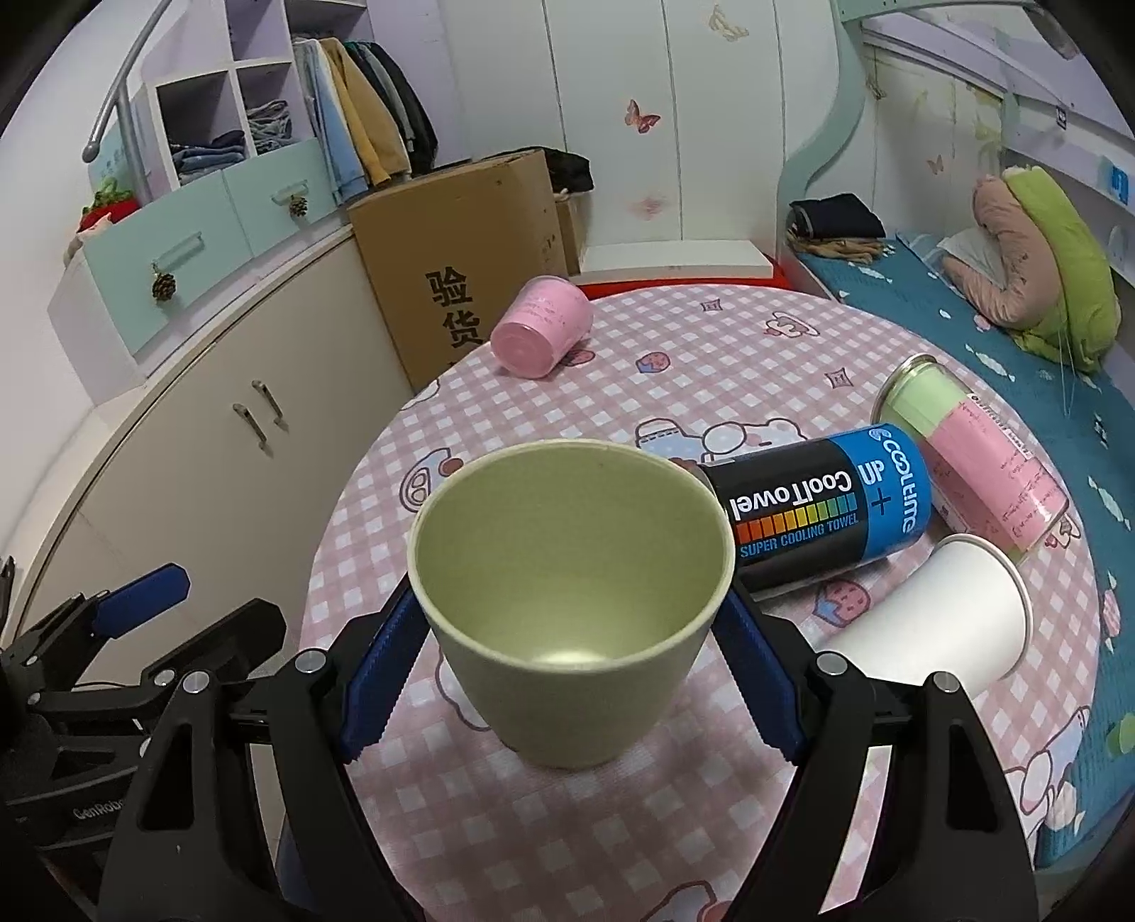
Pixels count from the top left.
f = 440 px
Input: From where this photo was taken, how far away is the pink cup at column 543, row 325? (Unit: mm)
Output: Roughly 318 mm.
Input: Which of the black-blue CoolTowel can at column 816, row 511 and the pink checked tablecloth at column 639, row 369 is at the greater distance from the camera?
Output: The pink checked tablecloth.
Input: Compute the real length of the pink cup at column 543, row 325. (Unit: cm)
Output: Roughly 9.0 cm.
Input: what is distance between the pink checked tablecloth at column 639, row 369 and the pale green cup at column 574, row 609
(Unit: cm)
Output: Roughly 23.3 cm.
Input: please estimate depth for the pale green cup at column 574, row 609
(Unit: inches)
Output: Roughly 5.8 in.
